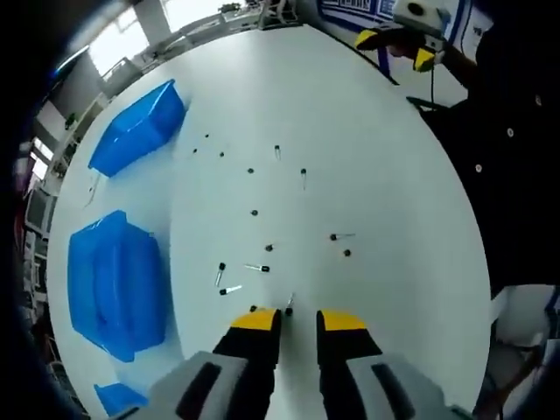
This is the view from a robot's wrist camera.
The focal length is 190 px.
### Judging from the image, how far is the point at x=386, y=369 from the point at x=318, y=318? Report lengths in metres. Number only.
0.059

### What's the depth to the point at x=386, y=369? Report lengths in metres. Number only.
0.047

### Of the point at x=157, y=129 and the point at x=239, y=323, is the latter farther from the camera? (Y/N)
N

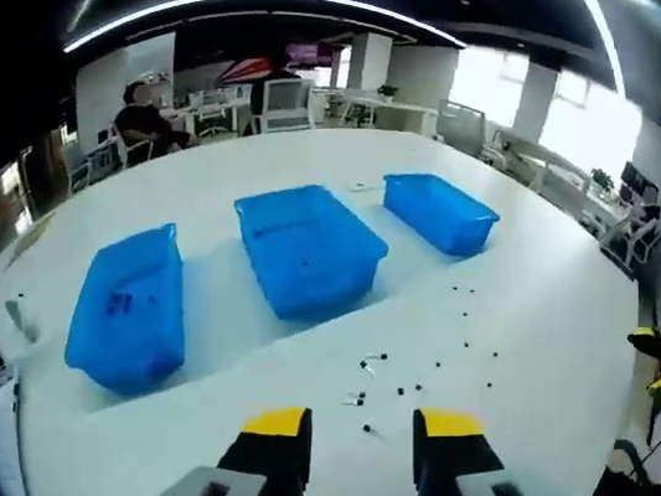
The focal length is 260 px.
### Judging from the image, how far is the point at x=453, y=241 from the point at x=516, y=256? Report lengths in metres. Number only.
0.150

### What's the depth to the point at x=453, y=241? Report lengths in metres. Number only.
0.320

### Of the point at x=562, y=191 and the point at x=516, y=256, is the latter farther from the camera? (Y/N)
N

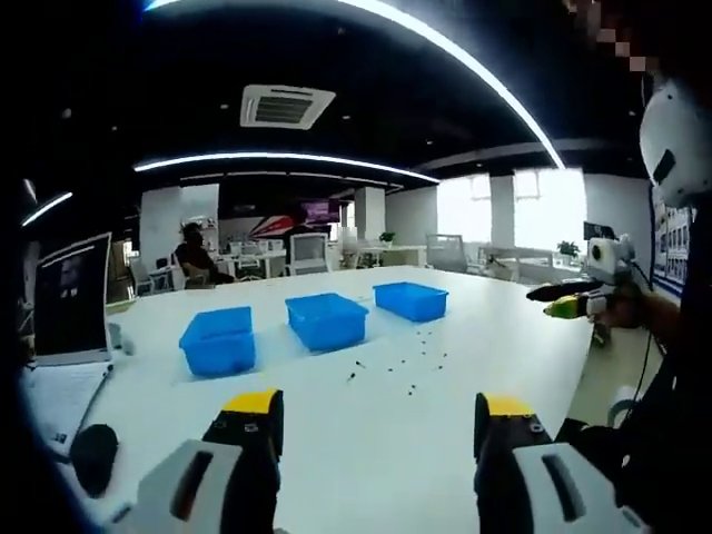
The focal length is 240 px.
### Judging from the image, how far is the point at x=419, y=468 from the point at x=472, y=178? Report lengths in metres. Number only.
5.659

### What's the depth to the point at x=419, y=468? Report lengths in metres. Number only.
0.151

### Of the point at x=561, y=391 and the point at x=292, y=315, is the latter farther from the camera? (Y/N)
Y

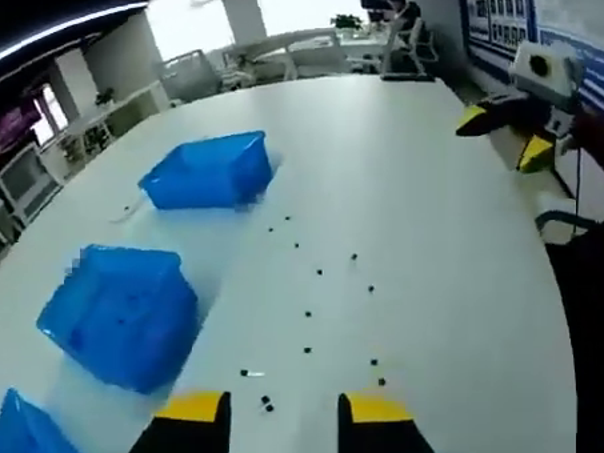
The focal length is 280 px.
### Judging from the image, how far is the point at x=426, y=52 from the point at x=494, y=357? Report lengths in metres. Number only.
3.657

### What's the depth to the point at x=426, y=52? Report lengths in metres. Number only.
2.692

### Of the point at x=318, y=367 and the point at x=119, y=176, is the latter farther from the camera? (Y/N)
Y

